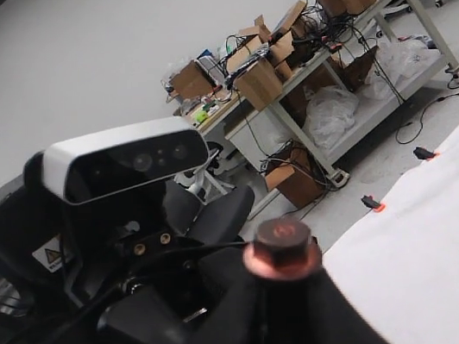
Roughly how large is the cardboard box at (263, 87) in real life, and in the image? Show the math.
Actual size ≈ 21.2 cm
Edge pixels: (248, 69), (273, 99)
Size in pixels = √((273 - 248)² + (99 - 69)²) = 39 px
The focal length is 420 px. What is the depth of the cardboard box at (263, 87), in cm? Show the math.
Depth = focal length · actual size / size in pixels = 420 · 21.2 / 39 = 228.3 cm
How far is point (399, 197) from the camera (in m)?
0.679
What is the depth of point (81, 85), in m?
3.625
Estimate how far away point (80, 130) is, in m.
3.703
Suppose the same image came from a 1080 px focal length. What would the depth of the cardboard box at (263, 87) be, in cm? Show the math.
Depth = focal length · actual size / size in pixels = 1080 · 21.2 / 39 = 587.1 cm
